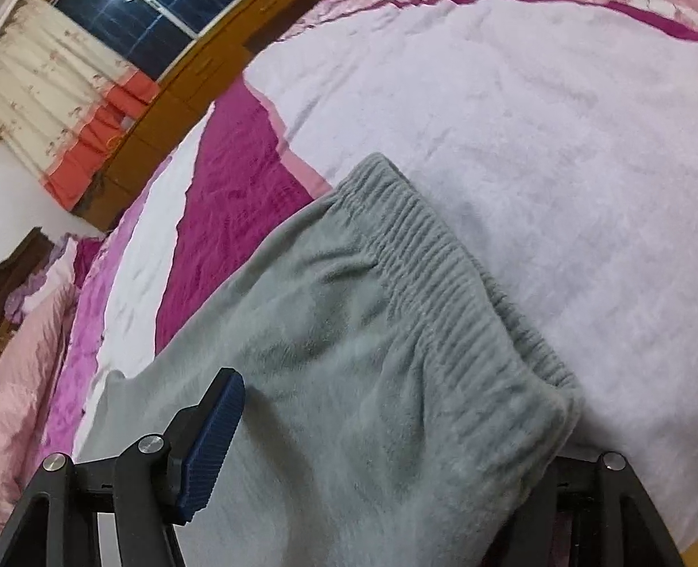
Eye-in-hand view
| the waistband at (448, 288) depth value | 0.087m |
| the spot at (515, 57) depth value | 0.139m |
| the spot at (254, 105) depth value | 0.494m |
